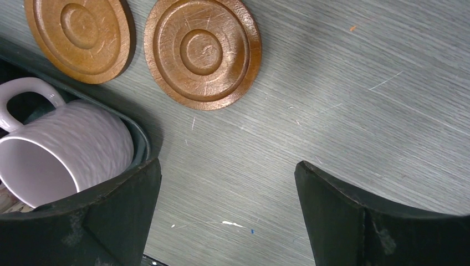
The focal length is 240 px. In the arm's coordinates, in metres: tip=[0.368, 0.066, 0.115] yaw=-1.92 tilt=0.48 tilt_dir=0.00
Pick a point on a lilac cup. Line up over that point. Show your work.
Lilac cup: at (66, 154)
Going straight down, the gripper lands at: (246, 112)
Gap right in the picture ≈ -0.150 m
Gap up in the picture ≈ -0.023 m
Picture right, in the arm's axes = (cos(yaw), sin(yaw)) = (cos(-1.92), sin(-1.92)) = (-0.342, -0.940)
Picture up, in the arm's axes = (-sin(yaw), cos(yaw)) = (0.940, -0.342)
Move = gap right × picture right + gap up × picture up = -0.150 × (-0.342, -0.940) + (-0.023) × (0.940, -0.342) = (0.030, 0.149) m
New position = tip + move = (0.368, 0.066) + (0.030, 0.149) = (0.398, 0.215) m
Distance to move = √(0.030² + 0.149²) = 0.152 m
Lined up before the move (within 0.02 m)? 0.152 ≥ 0.02, so no
